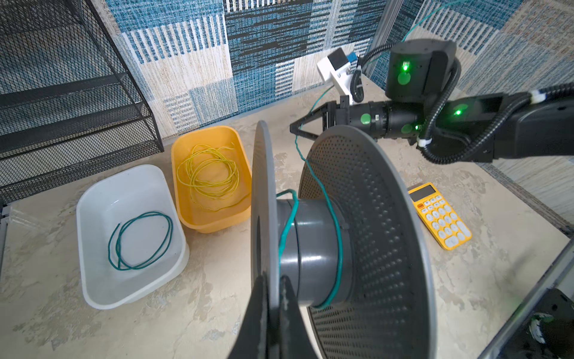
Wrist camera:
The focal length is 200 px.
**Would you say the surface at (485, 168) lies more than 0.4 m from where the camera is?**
Yes

